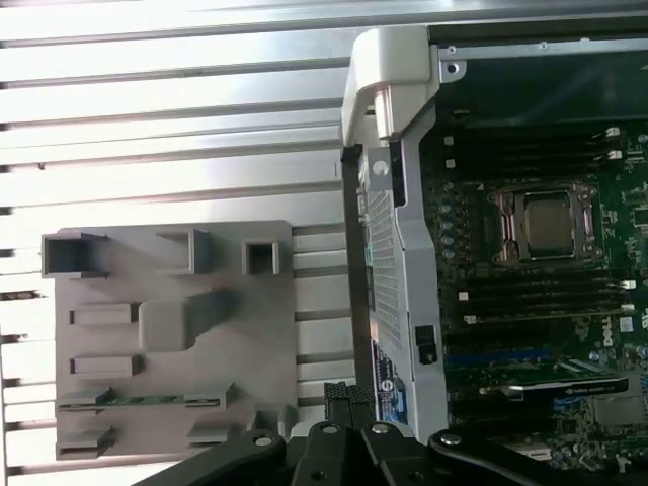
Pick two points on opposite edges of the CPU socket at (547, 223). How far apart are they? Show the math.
Actual span ≈ 8.4 cm
Opposite edges: (502, 227), (592, 220)
Span in the image = √((592 - 502)² + (227 - 220)²) = 90 px
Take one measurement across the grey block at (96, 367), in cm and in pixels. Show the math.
Actual span ≈ 6.1 cm
Opposite edges: (70, 368), (142, 366)
Span in the image = √((142 - 70)² + (368 - 366)²) = 72 px
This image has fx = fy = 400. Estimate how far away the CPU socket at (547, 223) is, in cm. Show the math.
Depth = focal length · actual span / span in the image = 400 · 8.4 / 90 = 37.3 cm
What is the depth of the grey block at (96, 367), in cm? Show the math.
Depth = focal length · actual span / span in the image = 400 · 6.1 / 72 = 33.9 cm
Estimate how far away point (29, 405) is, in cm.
36.4
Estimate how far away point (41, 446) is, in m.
0.363
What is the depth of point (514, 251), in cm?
35.5
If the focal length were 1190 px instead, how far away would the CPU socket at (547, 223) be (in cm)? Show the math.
Depth = focal length · actual span / span in the image = 1190 · 8.4 / 90 = 111.1 cm
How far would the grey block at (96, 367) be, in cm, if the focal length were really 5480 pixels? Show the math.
Depth = focal length · actual span / span in the image = 5480 · 6.1 / 72 = 464.3 cm
